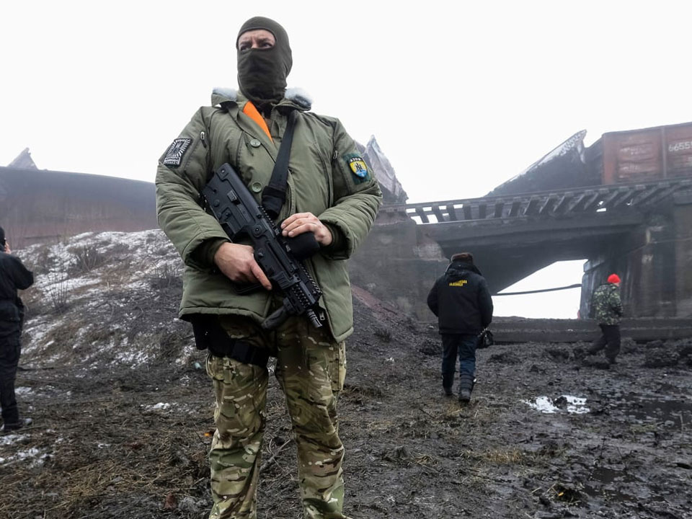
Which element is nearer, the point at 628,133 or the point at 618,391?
the point at 618,391

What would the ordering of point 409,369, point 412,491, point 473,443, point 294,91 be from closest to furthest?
point 294,91
point 412,491
point 473,443
point 409,369

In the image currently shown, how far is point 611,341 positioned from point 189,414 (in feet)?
21.9

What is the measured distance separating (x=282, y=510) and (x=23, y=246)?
613 inches

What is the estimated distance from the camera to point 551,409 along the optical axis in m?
5.07

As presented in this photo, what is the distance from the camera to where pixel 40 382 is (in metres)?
6.01

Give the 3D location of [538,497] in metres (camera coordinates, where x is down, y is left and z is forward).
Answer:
(1.22, -0.99, 2.59)

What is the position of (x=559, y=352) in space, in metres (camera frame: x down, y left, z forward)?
(1.64, -3.78, 8.97)

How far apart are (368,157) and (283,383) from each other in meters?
15.3

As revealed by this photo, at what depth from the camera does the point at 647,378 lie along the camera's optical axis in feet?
22.3

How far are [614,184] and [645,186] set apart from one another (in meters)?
1.64

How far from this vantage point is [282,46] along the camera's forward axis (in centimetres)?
177

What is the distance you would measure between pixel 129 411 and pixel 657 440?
4.51 metres

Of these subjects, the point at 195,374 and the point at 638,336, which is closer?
the point at 195,374

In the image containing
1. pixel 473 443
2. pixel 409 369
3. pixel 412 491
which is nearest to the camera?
pixel 412 491

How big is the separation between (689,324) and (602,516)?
10922mm

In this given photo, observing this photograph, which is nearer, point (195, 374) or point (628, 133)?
point (195, 374)

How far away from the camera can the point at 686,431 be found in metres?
4.14

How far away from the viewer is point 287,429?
3733 millimetres

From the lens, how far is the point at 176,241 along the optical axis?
4.81ft

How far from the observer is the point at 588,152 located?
1600 centimetres

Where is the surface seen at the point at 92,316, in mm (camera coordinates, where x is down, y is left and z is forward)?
(981, 4408, 8385)

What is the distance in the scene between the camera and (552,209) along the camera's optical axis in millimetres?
14423
